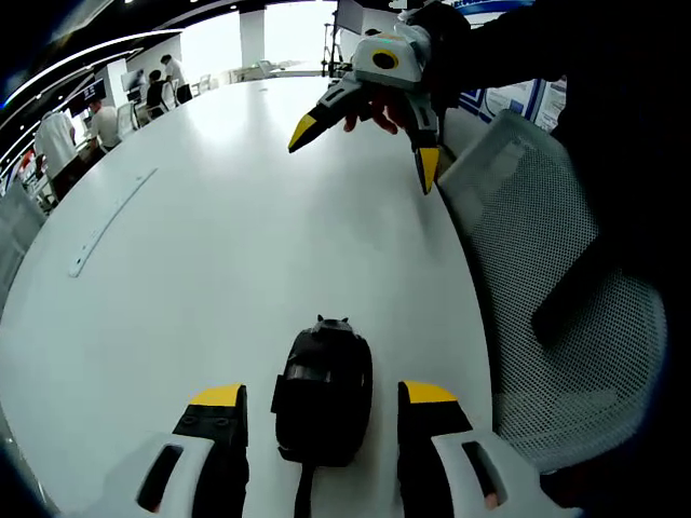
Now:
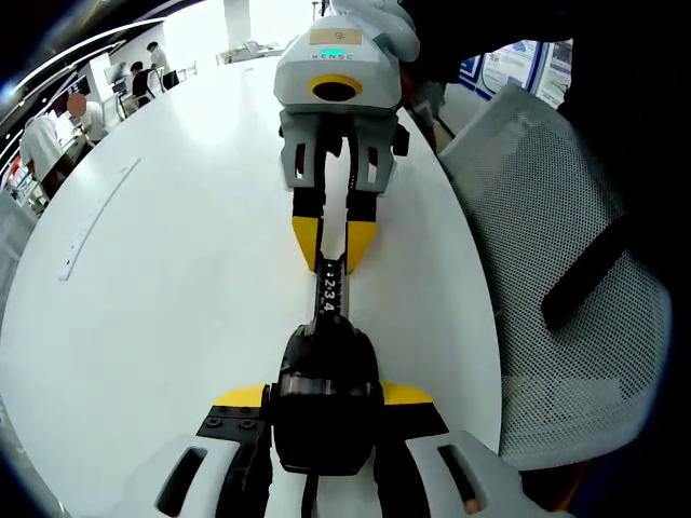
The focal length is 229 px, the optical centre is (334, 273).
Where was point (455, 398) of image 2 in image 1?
hidden
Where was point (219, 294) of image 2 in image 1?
[229, 298]
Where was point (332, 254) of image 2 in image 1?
moved
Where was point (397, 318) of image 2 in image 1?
[391, 328]
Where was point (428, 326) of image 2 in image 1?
[419, 336]
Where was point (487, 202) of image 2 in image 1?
[484, 222]
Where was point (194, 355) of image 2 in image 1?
[201, 351]
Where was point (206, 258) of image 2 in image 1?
[218, 265]
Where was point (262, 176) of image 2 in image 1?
[273, 193]
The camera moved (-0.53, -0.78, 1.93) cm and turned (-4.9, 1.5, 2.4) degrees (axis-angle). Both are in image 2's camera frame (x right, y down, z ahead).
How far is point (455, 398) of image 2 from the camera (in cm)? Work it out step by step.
Match in image 1: hidden, so can't triangulate
Estimated depth ≈ 15.0 cm
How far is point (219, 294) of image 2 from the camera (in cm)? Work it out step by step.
Match in image 1: (229, 298)
Lens distortion: too large to triangulate
Estimated depth ≈ 18.6 cm
